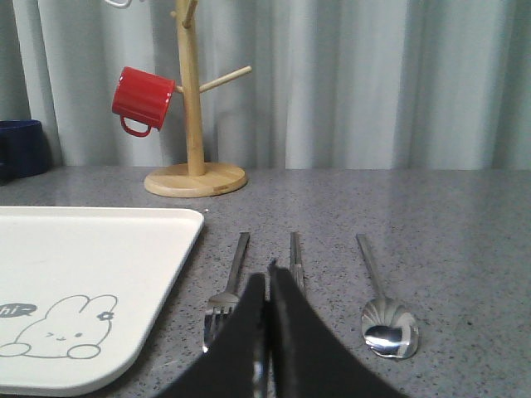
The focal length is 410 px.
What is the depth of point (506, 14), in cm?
58.9
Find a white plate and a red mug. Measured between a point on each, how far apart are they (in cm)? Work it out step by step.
White plate: pixel (89, 274), depth ≈ 35.6 cm
Red mug: pixel (143, 94), depth ≈ 52.3 cm
Offset in the image plane ≈ 19.4 cm
Depth offset = 52.3 − 35.6 = 16.7 cm
Total distance = √(offset in the image plane² + depth offset²) = √(19.4² + 16.7²) = 25.6 cm
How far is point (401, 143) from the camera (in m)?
0.664
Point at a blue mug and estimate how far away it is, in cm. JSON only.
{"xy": [25, 149], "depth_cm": 63.7}
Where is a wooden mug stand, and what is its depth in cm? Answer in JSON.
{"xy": [196, 178], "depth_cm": 59.0}
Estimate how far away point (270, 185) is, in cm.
59.9
